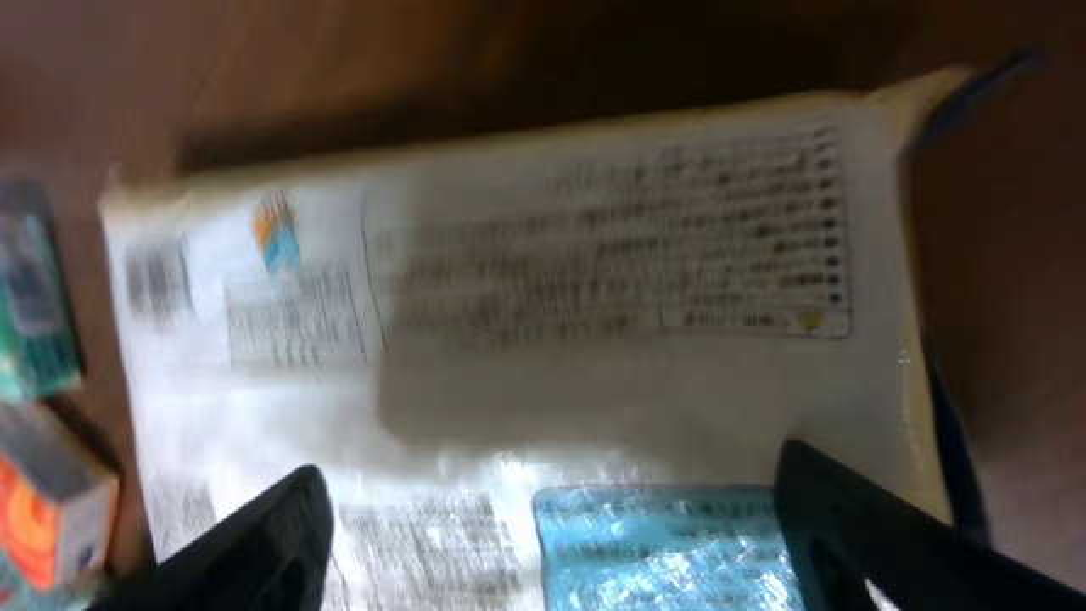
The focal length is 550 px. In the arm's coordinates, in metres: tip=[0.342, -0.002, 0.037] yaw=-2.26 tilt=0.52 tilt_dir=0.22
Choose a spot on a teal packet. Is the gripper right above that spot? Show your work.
Teal packet: at (39, 353)
Where the gripper would land: (618, 422)
Error right in the picture ~ -0.234 m
Error up in the picture ~ -0.001 m
Picture right, in the arm's axes = (cos(yaw), sin(yaw)) = (cos(-2.26), sin(-2.26)) = (-0.636, -0.772)
Picture up, in the arm's axes = (-sin(yaw), cos(yaw)) = (0.772, -0.636)
Move = error right * picture right + error up * picture up = -0.234 * (-0.636, -0.772) + (-0.001) * (0.772, -0.636) = (0.148, 0.181) m
New position = tip + move = (0.342, -0.002) + (0.148, 0.181) = (0.490, 0.179) m
Distance to move = sqrt(0.148**2 + 0.181**2) = 0.234 m
Lined up (within 0.02 m)? 0.234 >= 0.02, so no
